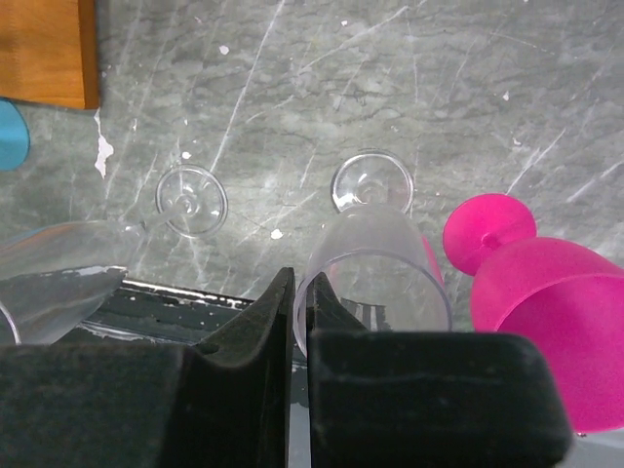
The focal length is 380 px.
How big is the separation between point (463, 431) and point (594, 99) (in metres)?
0.33

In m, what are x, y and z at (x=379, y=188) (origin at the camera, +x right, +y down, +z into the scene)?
(0.051, -0.036, 0.323)

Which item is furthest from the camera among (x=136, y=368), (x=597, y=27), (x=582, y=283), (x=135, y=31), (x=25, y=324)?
(x=135, y=31)

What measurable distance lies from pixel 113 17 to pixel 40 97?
0.304 feet

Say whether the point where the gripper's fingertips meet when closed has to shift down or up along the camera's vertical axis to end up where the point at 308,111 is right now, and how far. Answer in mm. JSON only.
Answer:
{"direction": "up", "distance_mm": 114}

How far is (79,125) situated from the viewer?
345mm

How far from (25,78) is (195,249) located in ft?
0.65

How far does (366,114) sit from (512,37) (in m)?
0.12

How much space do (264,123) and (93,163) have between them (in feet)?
0.56

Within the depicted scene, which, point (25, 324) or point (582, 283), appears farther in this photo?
point (582, 283)

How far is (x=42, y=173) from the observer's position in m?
0.37

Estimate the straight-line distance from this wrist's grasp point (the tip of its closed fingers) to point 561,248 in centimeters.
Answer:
13.1

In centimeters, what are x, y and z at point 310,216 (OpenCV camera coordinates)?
(-0.8, -1.3, 34.0)

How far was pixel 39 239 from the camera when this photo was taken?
18.7 centimetres

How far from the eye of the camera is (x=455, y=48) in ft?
0.92

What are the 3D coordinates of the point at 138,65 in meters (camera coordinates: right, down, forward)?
(-0.152, -0.140, 0.320)

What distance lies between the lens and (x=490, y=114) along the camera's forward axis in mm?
293

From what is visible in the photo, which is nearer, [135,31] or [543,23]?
[543,23]

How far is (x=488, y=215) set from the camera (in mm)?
313

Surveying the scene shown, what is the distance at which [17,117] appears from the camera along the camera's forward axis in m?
0.35

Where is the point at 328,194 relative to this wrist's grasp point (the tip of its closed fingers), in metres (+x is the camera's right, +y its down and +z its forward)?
(0.011, -0.049, 0.182)

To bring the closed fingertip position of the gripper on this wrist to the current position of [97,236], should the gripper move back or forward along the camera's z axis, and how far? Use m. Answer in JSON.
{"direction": "forward", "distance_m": 0.069}

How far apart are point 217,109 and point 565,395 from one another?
1.015 ft

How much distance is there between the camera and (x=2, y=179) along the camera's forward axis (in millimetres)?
376

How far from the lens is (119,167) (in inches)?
13.88

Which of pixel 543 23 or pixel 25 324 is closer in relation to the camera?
pixel 25 324

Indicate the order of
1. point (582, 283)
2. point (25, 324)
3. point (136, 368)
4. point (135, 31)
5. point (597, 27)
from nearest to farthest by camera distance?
point (136, 368) → point (25, 324) → point (582, 283) → point (597, 27) → point (135, 31)
